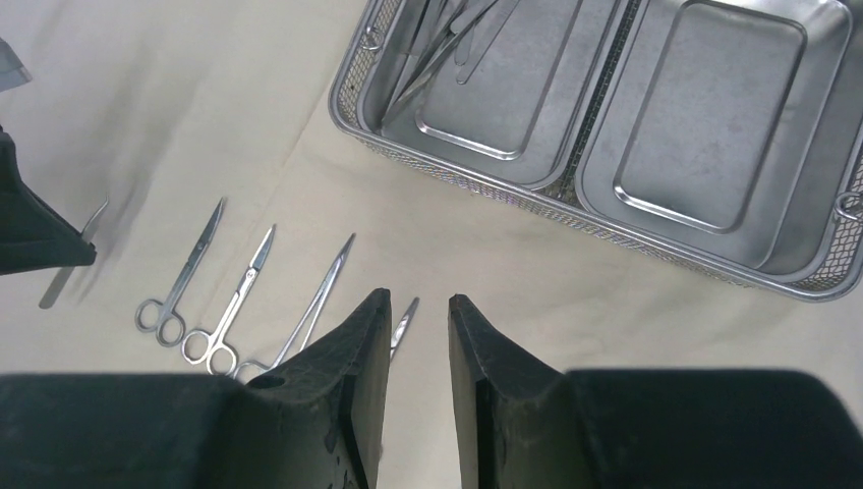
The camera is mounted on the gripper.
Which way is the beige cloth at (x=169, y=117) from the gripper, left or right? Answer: Left.
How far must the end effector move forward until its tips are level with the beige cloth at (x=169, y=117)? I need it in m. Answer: 0.272 m.
